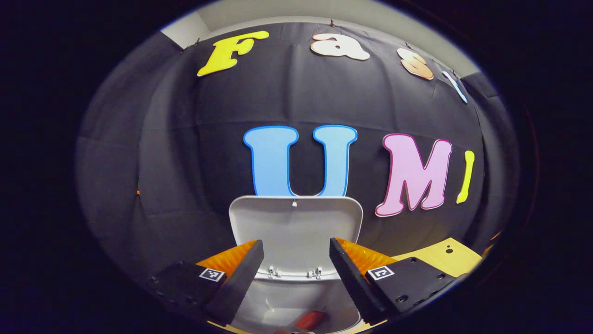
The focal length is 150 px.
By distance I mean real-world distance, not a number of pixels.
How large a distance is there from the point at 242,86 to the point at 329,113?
0.313 metres

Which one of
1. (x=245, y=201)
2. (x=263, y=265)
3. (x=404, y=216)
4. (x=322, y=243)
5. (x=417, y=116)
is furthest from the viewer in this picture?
(x=404, y=216)

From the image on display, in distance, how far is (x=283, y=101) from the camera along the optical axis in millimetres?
407

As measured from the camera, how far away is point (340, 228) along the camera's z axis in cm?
19.1

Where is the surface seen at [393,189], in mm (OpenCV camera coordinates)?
(315, 74, 405)

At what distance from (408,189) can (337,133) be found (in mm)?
328

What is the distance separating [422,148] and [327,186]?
0.374m

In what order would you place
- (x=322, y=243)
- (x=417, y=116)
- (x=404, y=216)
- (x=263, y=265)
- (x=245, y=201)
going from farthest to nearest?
(x=404, y=216) → (x=417, y=116) → (x=263, y=265) → (x=322, y=243) → (x=245, y=201)

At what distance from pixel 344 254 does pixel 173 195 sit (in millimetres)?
609

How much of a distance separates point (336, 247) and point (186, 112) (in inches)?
25.86

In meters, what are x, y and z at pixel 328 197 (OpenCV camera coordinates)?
(0.040, 0.039, 0.179)

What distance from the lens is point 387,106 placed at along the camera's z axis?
0.379 metres

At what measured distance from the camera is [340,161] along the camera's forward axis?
41.2 centimetres

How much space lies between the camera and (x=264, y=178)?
0.430 meters

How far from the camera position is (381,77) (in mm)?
369

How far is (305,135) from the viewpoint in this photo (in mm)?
411

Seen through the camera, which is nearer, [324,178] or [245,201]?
[245,201]

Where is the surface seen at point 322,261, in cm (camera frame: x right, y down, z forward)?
(4.7, 18.8, 21.7)

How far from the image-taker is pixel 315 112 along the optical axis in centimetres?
40.5

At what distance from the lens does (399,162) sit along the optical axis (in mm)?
387

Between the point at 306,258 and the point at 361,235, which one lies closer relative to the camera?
the point at 306,258

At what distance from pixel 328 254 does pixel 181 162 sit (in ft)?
1.888
